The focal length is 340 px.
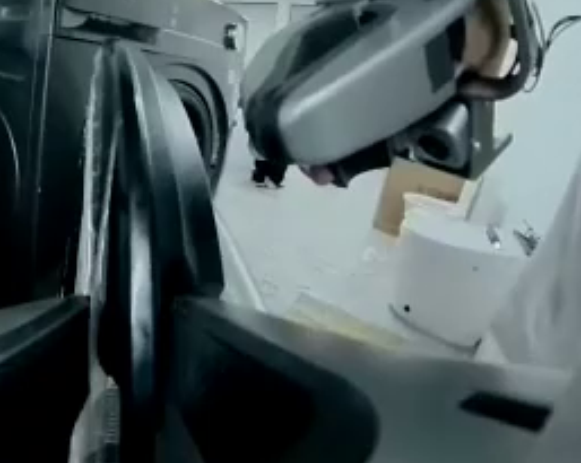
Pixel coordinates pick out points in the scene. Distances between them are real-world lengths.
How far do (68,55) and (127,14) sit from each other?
12.3cm

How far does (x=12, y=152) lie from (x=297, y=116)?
1.634 feet

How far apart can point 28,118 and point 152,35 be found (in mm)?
253

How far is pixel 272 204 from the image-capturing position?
10.068ft

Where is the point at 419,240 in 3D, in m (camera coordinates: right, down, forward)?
(0.634, 0.058, 1.846)

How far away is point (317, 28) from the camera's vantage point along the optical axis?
5.92 inches

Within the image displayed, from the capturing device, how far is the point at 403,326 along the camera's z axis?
6.389ft

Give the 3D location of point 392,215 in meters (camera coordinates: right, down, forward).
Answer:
(0.820, -0.109, 3.008)

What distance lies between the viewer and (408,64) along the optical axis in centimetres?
11.3

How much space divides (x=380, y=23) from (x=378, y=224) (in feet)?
9.95

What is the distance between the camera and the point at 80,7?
0.32 m

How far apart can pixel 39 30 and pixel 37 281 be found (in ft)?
1.30

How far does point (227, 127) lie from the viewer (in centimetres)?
84.1

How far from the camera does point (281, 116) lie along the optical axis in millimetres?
103

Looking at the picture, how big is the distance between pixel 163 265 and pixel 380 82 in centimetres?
8.9

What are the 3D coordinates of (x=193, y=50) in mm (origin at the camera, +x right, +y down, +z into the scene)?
(-166, -348, 588)

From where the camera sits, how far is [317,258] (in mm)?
2395

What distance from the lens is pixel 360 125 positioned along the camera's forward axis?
4.47 inches
